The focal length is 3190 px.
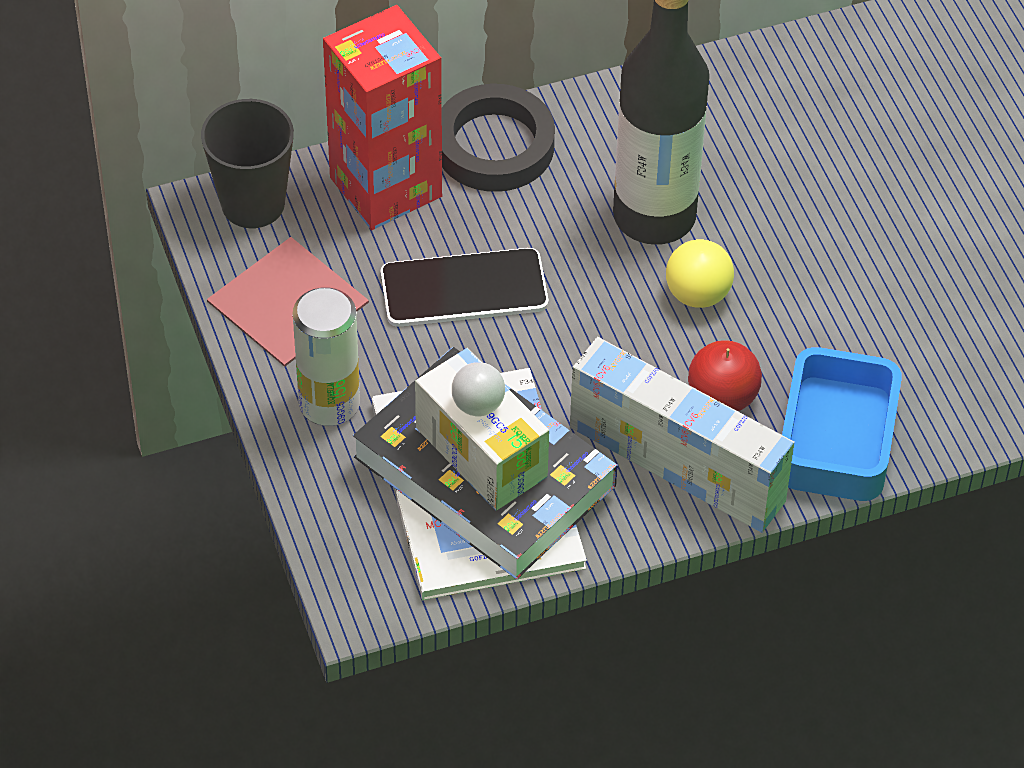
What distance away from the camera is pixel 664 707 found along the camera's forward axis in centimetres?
333.9

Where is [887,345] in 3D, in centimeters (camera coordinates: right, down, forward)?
(33.1, -3.4, 280.7)

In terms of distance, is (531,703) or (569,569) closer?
(569,569)

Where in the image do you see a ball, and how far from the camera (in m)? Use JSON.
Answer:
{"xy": [478, 389], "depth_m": 2.582}

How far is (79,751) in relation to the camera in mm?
3298

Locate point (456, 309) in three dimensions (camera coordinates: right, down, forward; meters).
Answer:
(-0.049, -0.066, 2.815)

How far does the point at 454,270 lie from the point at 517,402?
0.828 feet

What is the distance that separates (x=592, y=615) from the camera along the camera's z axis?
340.5cm

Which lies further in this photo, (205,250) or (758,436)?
(205,250)

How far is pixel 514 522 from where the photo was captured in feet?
8.65

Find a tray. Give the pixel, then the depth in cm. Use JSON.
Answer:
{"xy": [841, 422], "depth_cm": 275.4}

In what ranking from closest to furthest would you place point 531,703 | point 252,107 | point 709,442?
1. point 709,442
2. point 252,107
3. point 531,703

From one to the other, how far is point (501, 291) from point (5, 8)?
4.281 feet

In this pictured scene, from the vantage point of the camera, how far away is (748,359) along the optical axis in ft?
8.95

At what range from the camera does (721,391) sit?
2.72 m

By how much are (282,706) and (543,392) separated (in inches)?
27.71

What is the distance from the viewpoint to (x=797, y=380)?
107.79 inches

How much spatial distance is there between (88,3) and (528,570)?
710mm

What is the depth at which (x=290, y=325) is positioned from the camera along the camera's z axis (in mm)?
2807
